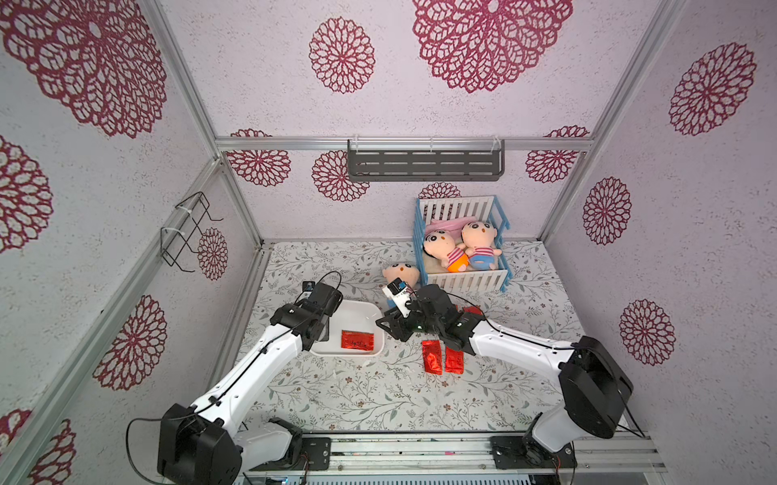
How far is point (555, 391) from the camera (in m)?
0.86
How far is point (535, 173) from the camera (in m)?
1.07
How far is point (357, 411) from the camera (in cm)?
82.5
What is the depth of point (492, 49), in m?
0.78
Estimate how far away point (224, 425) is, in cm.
40.7
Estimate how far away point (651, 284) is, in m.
0.78
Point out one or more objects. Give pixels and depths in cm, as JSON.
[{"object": "pink pillow in crib", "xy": [453, 226], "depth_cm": 113.6}, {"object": "plush doll orange pants", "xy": [438, 244], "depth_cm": 104.5}, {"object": "plush doll blue pants crib", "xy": [480, 236], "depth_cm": 102.7}]
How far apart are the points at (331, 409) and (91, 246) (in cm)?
64.5
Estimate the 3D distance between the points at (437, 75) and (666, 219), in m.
0.69
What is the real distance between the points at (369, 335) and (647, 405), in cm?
76.5
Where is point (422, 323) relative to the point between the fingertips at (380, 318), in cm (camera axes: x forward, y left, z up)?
-10.3, -10.2, 0.4
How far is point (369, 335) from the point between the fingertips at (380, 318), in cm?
15.4
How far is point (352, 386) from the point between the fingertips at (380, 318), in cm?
22.7
